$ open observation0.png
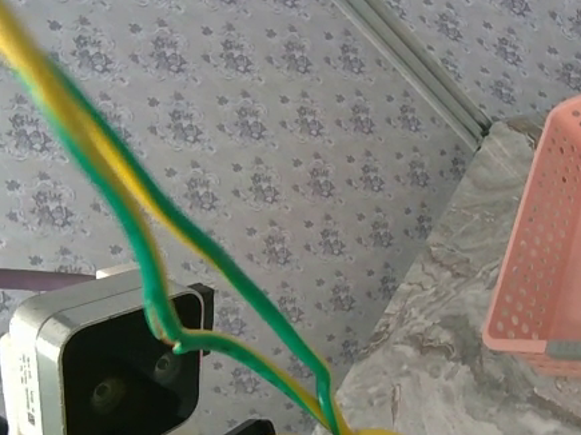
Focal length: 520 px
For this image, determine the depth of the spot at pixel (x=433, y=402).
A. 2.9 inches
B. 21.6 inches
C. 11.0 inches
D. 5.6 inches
B

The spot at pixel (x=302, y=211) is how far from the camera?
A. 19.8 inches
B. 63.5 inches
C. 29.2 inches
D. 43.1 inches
C

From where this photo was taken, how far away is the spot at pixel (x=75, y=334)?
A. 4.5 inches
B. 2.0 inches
A

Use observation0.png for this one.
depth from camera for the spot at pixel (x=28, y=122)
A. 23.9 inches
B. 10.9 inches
A

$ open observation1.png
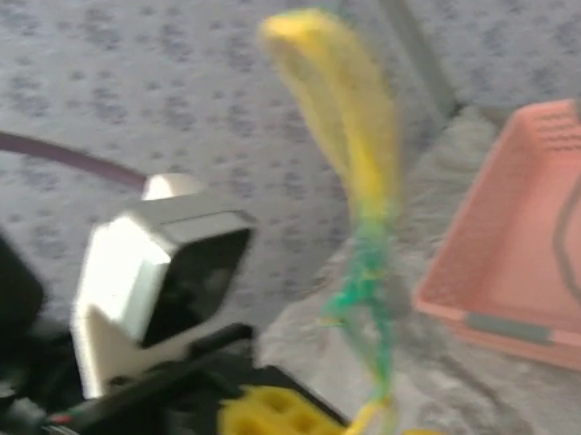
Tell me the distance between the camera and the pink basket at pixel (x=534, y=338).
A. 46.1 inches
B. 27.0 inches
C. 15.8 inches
C

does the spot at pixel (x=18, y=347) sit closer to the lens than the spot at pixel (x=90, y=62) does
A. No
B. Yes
B

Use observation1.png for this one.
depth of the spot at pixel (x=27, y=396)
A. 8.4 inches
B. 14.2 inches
A

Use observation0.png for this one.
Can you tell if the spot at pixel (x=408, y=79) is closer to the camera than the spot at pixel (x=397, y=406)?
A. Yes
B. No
B

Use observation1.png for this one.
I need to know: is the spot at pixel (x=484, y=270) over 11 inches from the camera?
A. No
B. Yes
B

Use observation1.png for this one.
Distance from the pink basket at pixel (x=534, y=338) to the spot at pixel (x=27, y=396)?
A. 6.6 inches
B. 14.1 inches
B

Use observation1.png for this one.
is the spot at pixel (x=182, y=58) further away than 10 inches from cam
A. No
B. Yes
B

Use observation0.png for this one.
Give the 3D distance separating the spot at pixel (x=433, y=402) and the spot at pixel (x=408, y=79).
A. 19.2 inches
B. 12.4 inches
A

